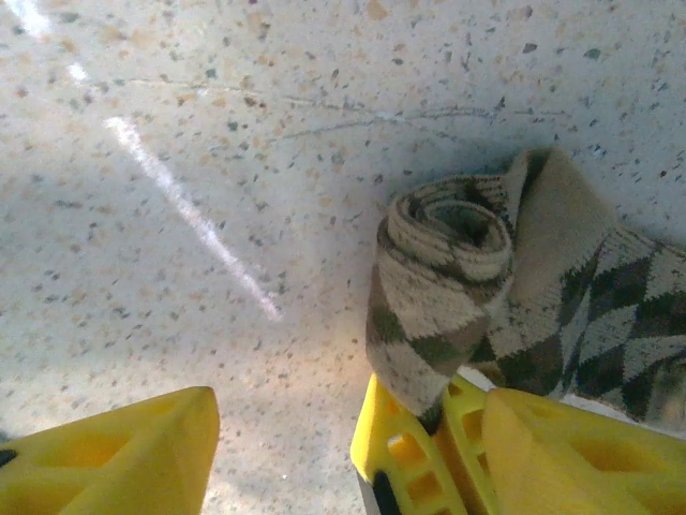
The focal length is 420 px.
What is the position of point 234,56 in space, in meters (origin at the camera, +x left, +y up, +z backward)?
(0.027, 0.050, -0.104)

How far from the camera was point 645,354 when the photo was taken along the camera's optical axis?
0.167m

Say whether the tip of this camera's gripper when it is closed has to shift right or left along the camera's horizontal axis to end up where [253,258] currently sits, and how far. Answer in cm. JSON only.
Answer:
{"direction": "left", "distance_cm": 3.1}

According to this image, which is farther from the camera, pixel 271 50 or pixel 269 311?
pixel 269 311

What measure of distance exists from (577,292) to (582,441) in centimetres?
7.6

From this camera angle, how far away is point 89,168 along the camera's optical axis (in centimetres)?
11.6

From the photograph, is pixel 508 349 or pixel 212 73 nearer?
pixel 212 73

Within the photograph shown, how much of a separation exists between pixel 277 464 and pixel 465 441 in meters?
0.118

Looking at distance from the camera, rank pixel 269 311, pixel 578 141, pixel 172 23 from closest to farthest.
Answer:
pixel 172 23 < pixel 578 141 < pixel 269 311

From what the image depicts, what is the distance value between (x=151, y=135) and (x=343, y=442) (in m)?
0.168

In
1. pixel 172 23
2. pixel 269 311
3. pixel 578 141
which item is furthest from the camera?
pixel 269 311

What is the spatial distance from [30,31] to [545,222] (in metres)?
0.141

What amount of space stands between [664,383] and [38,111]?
23.7cm

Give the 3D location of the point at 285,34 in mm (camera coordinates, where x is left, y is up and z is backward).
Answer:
(14, 55, -102)

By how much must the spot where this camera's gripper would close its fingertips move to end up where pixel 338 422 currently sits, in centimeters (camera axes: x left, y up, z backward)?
(0.4, -4.5, -10.6)

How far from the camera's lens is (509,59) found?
0.367 ft

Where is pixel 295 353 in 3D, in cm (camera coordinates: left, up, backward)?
(1.9, -3.9, -16.8)

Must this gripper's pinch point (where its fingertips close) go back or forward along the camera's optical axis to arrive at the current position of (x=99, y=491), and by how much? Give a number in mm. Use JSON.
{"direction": "back", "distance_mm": 39}

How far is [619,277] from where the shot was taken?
15.3cm

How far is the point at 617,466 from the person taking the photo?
0.225 ft

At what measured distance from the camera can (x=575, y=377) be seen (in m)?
0.174

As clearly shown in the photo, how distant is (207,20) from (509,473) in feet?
0.388

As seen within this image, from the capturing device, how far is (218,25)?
0.100 m

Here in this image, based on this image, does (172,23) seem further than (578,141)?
No

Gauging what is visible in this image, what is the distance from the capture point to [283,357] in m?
0.169

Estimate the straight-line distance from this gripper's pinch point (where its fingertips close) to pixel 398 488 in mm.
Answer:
55

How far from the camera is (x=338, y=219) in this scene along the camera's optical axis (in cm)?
13.5
